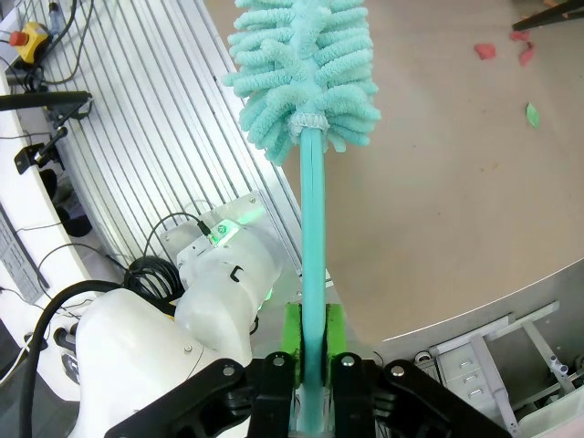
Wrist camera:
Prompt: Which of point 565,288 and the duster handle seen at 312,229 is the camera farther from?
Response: Point 565,288

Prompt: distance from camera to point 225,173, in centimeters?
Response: About 60.6 cm

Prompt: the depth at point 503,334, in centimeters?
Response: About 138.1 cm

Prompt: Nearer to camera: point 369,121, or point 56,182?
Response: Point 369,121

